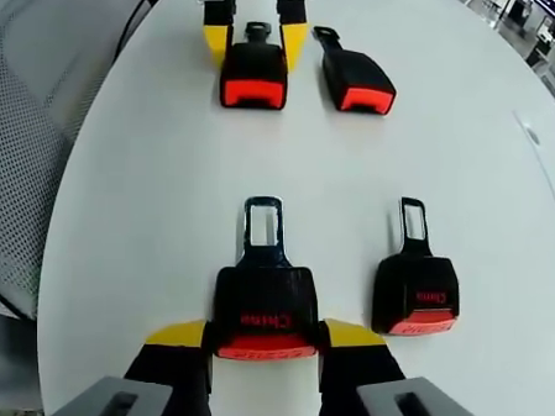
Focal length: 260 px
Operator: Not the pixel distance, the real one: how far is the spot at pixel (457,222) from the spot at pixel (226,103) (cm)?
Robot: 21.0cm.
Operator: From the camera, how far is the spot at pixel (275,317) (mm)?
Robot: 116mm.
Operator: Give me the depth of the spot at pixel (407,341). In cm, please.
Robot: 13.5cm.
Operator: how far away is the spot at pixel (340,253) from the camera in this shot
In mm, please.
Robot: 156mm.
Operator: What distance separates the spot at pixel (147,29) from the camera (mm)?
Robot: 258mm.
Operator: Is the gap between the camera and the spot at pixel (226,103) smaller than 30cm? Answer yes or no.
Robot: Yes.
